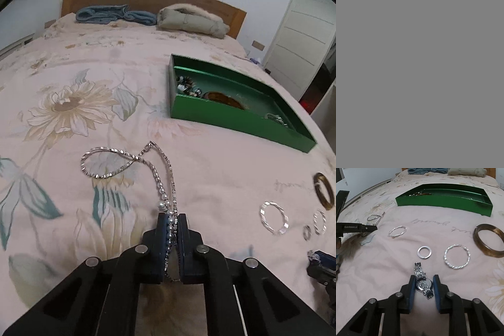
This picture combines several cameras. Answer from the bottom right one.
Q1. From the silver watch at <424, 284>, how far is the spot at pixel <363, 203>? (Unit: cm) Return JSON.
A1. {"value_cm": 83.1}

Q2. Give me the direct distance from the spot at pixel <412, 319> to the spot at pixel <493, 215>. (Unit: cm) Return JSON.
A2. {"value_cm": 27.5}

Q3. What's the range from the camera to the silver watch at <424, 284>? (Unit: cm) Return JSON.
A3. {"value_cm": 10.2}

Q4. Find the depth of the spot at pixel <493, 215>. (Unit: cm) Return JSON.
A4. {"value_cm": 15.9}

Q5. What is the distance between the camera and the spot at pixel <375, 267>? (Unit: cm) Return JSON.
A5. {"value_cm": 13.4}

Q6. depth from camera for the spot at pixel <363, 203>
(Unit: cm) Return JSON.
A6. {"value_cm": 57.5}

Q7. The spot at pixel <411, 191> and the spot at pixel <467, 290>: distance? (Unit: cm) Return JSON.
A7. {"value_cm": 38.7}

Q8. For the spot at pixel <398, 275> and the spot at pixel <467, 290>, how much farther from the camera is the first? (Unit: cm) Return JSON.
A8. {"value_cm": 3.2}

